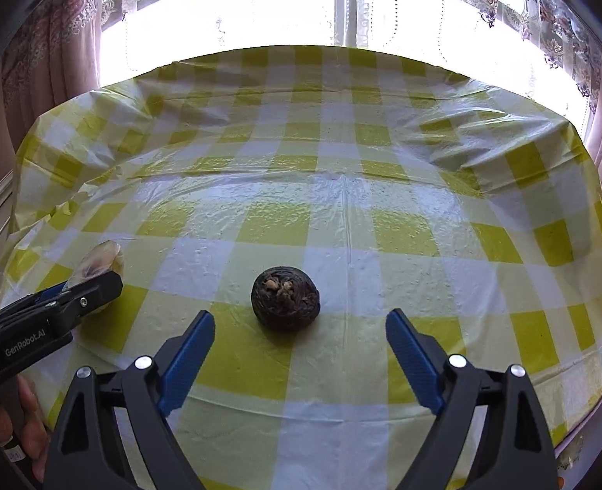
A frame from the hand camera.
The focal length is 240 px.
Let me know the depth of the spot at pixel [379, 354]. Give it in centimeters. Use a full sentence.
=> The estimated depth of the spot at pixel [379, 354] from the camera is 12.3 centimeters.
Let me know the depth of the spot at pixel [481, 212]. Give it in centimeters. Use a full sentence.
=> The estimated depth of the spot at pixel [481, 212] from the camera is 22.1 centimeters.
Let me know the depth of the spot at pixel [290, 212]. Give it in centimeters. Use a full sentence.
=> The estimated depth of the spot at pixel [290, 212] from the camera is 21.3 centimeters.
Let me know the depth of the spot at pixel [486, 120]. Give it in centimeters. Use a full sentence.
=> The estimated depth of the spot at pixel [486, 120] from the camera is 25.6 centimeters.
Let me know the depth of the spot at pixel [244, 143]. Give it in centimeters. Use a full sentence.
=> The estimated depth of the spot at pixel [244, 143] from the camera is 34.1 centimeters.
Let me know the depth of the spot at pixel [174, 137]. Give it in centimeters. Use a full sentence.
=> The estimated depth of the spot at pixel [174, 137] from the camera is 37.9 centimeters.
